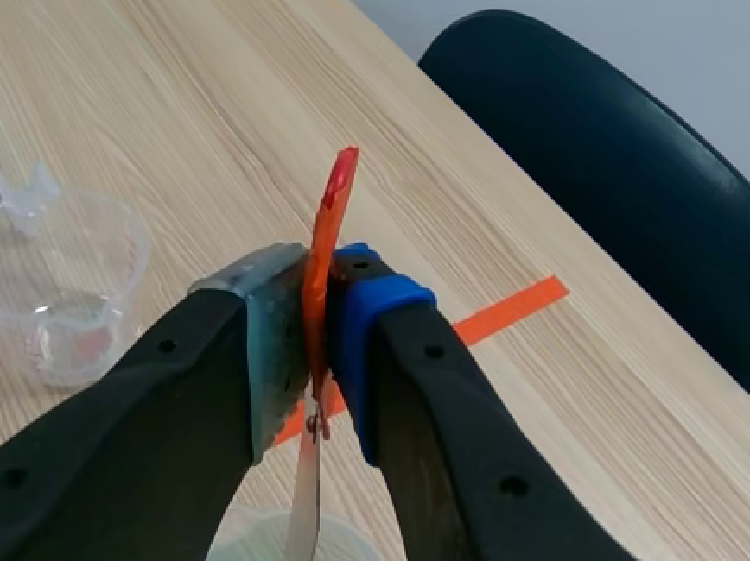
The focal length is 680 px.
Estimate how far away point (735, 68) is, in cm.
102.1
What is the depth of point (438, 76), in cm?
69.0
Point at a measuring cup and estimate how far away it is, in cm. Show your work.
Location: (80, 251)
Edges: (12, 357), (93, 195)
Apparent span = sqrt((93 - 12)^2 + (357 - 195)^2) = 181 px
Physical span: about 9.8 cm
Distance from the camera = focal length * physical span / apparent span = 680 * 9.8 / 181 = 36.8 cm
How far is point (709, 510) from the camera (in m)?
0.44
